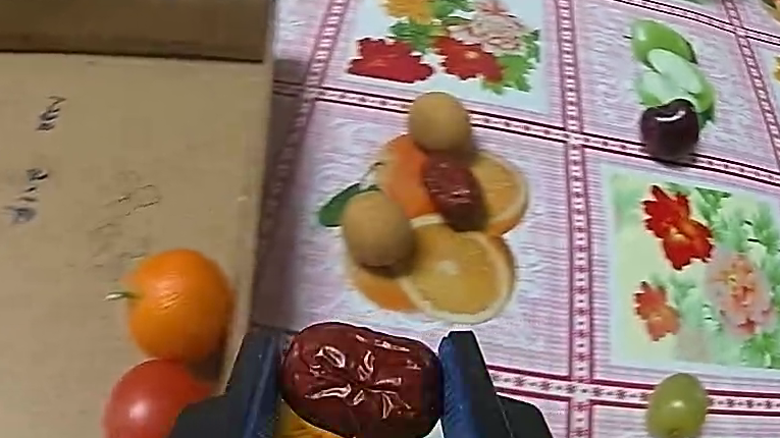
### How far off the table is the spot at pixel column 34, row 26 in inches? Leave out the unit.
0.8

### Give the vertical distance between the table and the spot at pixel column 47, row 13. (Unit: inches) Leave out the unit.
1.1

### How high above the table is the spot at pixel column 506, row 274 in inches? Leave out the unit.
0.0

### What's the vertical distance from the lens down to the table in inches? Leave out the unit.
7.8

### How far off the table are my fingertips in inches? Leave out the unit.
2.9

